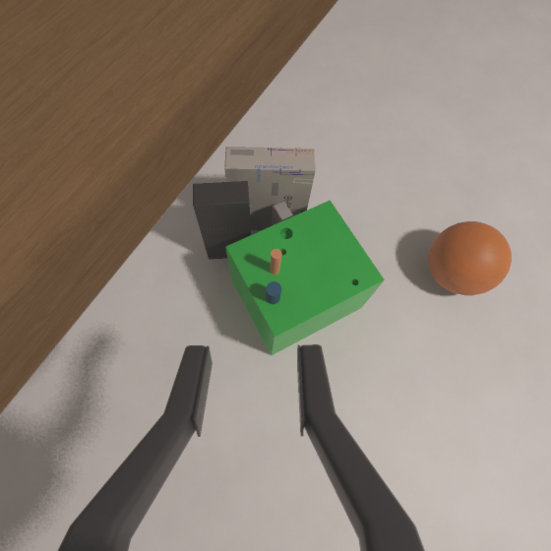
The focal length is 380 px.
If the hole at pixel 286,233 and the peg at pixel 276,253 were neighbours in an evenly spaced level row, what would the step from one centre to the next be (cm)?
3
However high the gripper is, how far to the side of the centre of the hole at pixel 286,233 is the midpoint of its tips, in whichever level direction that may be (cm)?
12
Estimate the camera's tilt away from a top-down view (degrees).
23
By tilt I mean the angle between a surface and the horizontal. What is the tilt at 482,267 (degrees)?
39
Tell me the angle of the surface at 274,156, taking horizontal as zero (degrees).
0
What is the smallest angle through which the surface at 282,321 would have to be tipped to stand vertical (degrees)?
90
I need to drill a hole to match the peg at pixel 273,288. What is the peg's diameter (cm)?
1
